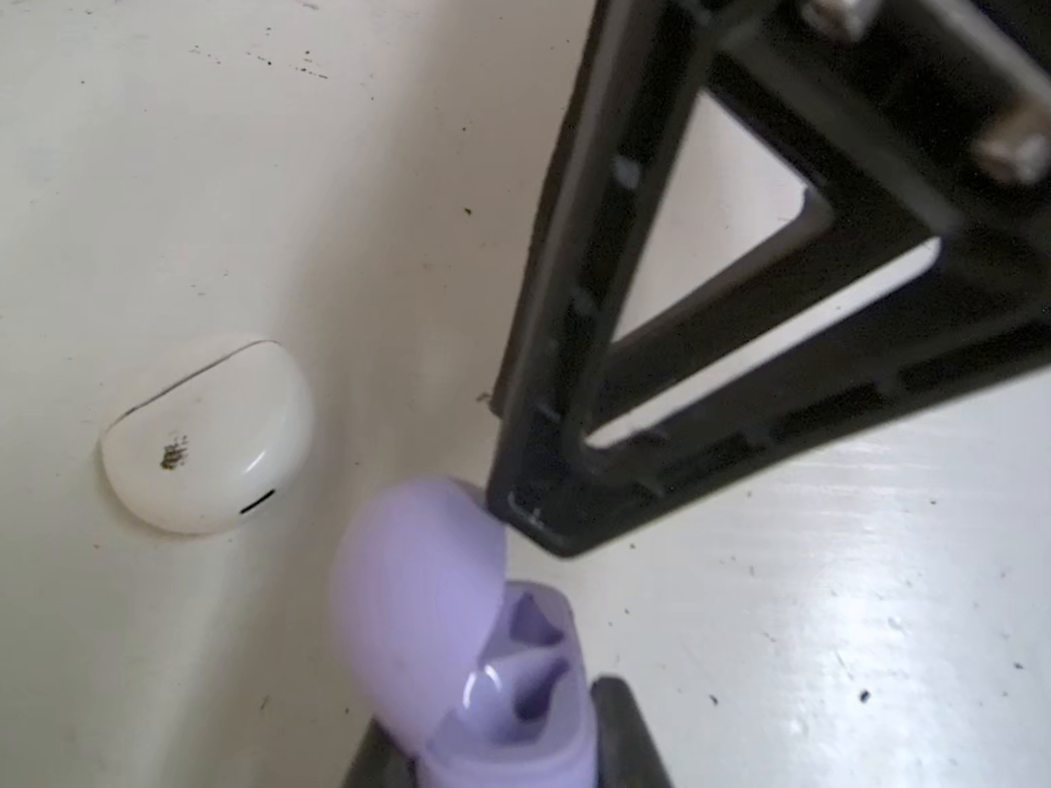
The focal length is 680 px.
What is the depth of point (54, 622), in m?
0.15
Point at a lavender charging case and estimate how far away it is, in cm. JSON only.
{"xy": [454, 640], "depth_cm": 7.6}
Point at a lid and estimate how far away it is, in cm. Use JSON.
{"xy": [421, 556], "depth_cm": 8.3}
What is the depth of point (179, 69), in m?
0.28
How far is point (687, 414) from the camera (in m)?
0.09
